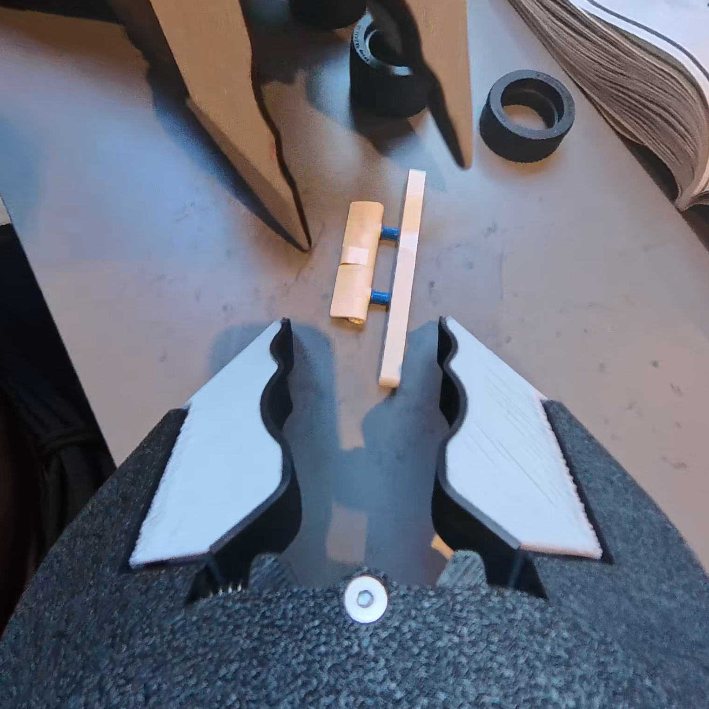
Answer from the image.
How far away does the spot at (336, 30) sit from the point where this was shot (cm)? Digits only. 20.5
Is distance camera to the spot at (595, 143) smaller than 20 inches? Yes
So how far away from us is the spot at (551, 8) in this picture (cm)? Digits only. 19.4
